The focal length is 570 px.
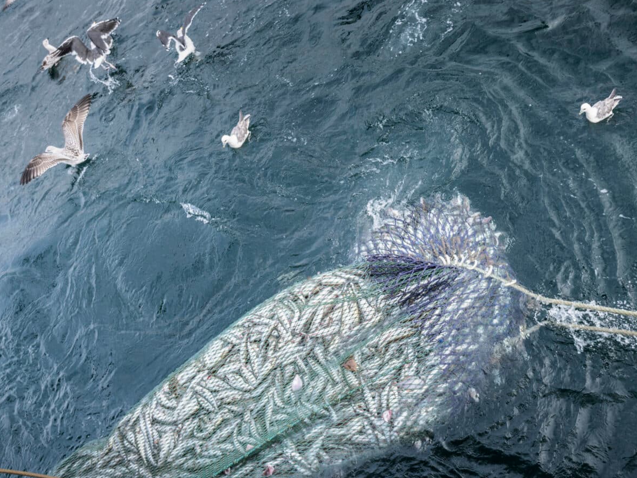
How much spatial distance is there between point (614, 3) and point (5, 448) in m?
9.65

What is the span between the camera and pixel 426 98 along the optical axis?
25.9ft

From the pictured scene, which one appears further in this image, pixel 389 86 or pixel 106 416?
pixel 389 86

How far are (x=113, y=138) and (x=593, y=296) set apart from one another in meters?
8.02

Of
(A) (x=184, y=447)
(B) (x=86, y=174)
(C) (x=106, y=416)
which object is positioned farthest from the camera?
(B) (x=86, y=174)

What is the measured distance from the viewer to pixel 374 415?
5084 mm

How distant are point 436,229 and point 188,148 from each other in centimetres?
498

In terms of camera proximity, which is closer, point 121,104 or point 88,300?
point 88,300

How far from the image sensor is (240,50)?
9.93 m

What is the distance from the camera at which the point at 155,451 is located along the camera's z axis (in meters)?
5.19

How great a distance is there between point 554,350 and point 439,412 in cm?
126

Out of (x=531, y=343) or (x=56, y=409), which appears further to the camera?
(x=56, y=409)

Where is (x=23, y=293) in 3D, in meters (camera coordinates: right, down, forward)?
(-4.20, 0.76, 8.23)

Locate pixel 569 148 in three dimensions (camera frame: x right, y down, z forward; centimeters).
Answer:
(301, -108, 675)

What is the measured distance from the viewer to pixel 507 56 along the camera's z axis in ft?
25.8

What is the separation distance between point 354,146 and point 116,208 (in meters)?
3.81

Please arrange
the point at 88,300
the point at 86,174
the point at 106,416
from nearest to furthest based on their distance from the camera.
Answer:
the point at 106,416 → the point at 88,300 → the point at 86,174

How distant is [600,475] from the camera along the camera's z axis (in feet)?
15.6

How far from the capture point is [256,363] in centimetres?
531

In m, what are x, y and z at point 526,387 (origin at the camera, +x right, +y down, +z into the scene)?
(1.91, 1.35, 5.30)

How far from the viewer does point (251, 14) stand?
1042 centimetres

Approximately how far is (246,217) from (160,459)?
3.55 meters

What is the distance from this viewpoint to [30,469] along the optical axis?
6300 mm
